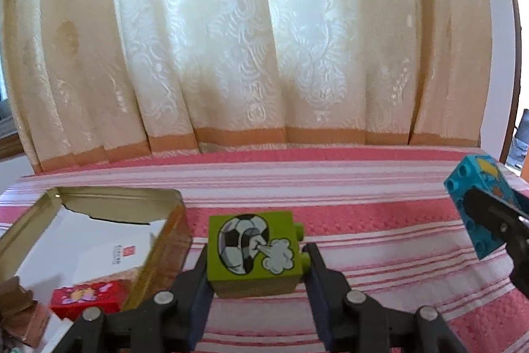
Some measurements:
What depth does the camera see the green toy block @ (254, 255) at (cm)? 9.8 centimetres
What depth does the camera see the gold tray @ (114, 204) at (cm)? 24.3 centimetres
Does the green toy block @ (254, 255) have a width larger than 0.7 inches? Yes
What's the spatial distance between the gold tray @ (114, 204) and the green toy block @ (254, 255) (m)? 0.216 metres
